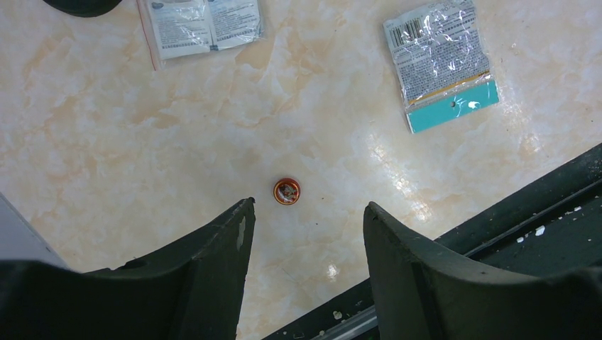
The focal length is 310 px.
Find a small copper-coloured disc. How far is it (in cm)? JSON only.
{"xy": [287, 190], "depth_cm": 29.6}
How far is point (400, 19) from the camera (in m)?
0.248
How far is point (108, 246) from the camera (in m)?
0.341
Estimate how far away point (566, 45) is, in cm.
24.8
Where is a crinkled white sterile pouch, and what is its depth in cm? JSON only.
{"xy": [193, 27], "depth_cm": 26.8}
